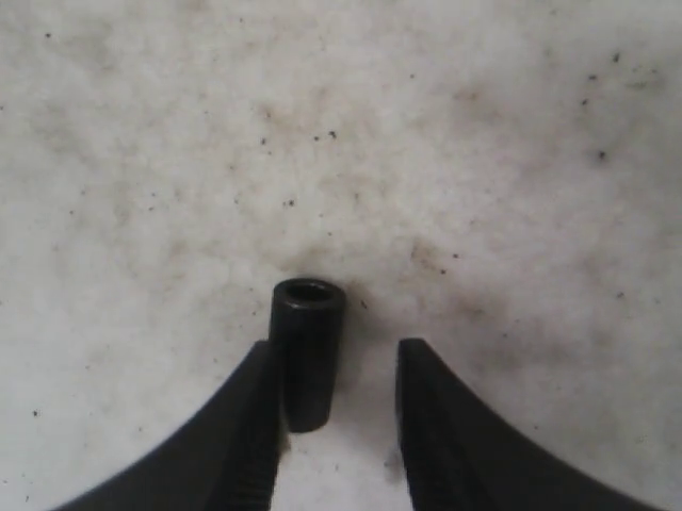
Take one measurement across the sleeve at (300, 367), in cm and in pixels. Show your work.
True span ≈ 3.7 cm
Edges: (293, 432), (312, 278)
Apparent span = √((312 - 293)² + (432 - 278)²) = 155 px
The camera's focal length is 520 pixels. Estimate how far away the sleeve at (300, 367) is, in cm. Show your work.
Depth = focal length · true span / apparent span = 520 · 3.7 / 155 = 12.4 cm
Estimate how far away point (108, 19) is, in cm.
12.6
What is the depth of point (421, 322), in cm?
13.1
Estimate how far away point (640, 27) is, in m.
0.105
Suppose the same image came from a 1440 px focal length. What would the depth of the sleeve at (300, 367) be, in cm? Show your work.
Depth = focal length · true span / apparent span = 1440 · 3.7 / 155 = 34.4 cm
